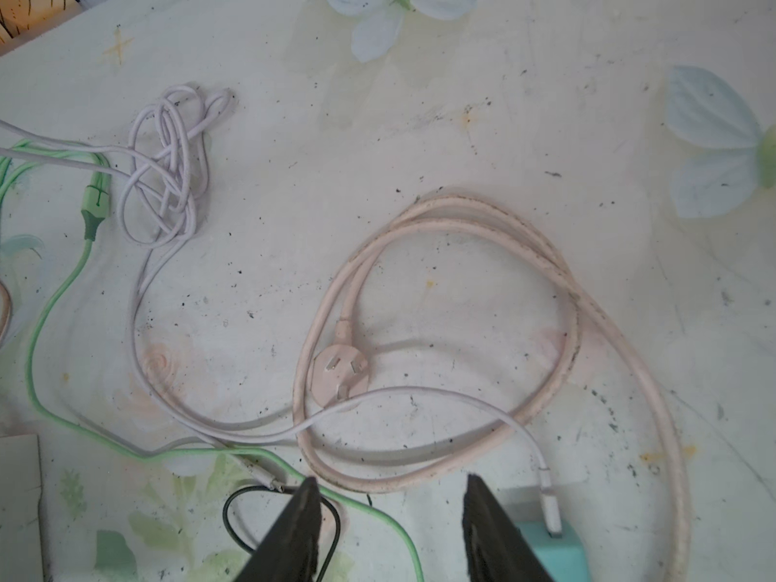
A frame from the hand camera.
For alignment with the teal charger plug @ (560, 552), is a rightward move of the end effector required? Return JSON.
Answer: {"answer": true}
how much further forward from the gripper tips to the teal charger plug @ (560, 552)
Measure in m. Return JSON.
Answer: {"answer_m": 0.024}
